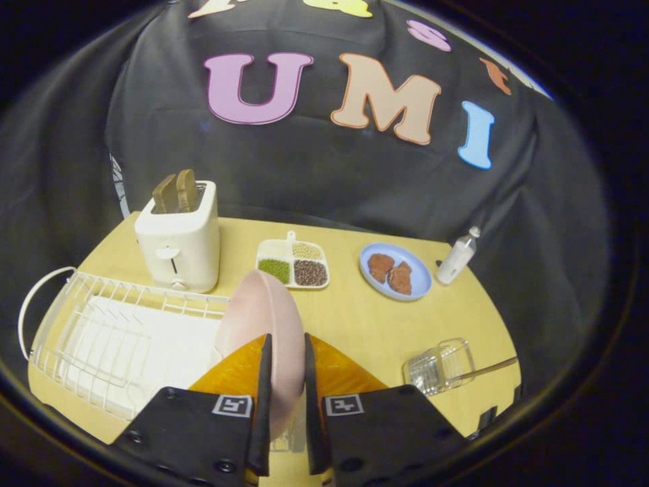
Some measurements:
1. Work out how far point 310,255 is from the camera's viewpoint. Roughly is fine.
about 51 centimeters
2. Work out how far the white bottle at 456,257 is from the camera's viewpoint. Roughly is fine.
about 50 centimeters
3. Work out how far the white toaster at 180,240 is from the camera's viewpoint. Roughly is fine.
about 27 centimeters
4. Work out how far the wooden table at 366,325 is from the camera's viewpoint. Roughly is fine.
about 39 centimeters
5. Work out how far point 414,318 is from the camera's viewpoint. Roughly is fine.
about 43 centimeters
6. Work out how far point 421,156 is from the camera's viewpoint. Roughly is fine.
about 64 centimeters
